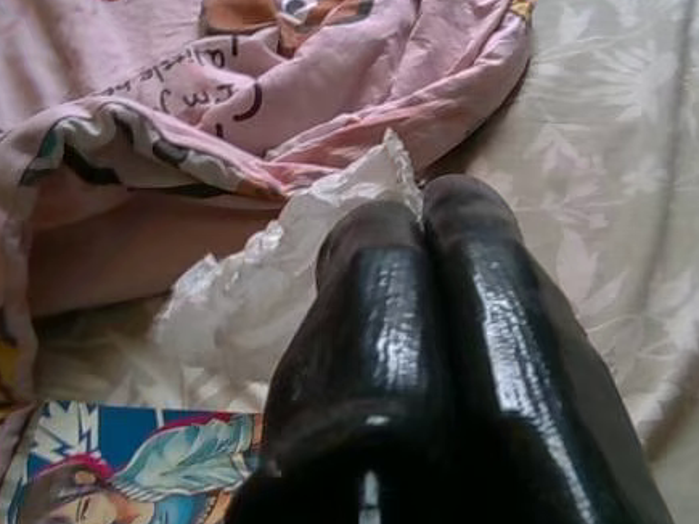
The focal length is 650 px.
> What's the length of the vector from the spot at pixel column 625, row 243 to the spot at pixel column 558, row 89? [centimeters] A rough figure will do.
around 13 cm
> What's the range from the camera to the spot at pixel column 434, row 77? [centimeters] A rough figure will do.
around 42 cm
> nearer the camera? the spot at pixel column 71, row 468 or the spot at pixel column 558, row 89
the spot at pixel column 71, row 468
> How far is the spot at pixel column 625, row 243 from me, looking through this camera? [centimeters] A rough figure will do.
around 37 cm
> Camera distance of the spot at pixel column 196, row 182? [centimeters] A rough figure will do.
around 38 cm
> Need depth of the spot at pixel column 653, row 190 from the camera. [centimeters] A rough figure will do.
around 39 cm
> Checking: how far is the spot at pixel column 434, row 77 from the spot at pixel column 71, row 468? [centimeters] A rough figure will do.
around 31 cm
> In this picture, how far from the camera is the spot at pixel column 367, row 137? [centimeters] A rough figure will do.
around 39 cm
